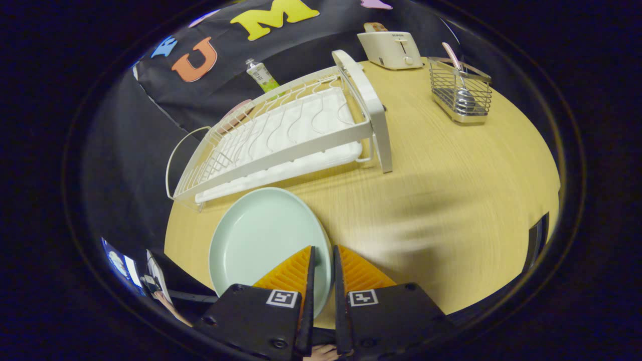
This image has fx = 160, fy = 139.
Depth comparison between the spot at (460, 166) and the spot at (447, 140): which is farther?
the spot at (447, 140)

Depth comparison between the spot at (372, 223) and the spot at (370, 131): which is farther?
the spot at (372, 223)

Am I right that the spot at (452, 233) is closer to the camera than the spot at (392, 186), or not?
yes

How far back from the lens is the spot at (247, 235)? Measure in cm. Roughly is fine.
19 centimeters

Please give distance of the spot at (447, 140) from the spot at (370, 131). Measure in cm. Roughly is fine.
13 centimeters

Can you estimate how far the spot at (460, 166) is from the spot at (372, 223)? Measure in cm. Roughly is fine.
12 centimeters

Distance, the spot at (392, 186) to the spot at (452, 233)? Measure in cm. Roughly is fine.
8 centimeters

